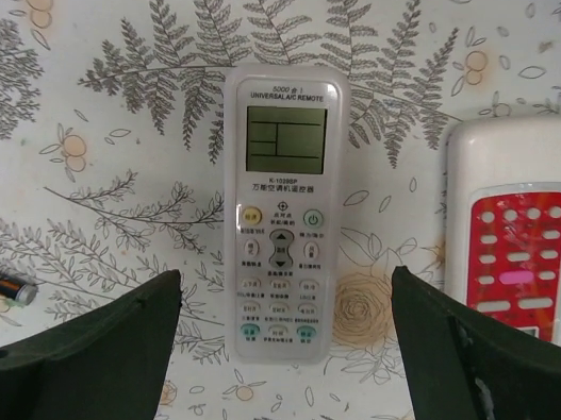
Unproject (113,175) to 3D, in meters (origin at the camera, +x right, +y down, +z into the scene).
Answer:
(-0.076, -0.015, 0.192)

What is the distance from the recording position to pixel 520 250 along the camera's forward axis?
0.584ft

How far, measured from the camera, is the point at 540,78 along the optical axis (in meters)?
0.175

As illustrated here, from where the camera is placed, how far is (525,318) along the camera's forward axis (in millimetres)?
186

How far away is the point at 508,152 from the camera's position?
6.63 inches

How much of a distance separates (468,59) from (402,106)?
0.033m

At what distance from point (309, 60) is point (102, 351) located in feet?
0.451

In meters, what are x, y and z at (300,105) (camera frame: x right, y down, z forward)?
(0.008, -0.040, 0.161)

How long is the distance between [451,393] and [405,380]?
13.6cm

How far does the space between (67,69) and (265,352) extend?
0.150 m

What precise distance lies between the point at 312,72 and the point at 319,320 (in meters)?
0.104

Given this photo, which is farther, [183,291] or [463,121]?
[183,291]

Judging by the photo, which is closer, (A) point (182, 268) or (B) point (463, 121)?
(B) point (463, 121)

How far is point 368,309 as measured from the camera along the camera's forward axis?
0.206 metres

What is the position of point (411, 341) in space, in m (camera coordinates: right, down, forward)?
(0.040, 0.040, 0.124)

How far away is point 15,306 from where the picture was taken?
0.210 m

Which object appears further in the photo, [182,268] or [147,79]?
[182,268]

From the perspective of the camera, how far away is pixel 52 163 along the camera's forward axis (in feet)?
0.626

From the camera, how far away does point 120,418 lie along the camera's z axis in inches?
3.79

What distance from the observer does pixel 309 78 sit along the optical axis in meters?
0.159

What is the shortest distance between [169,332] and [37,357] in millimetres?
65
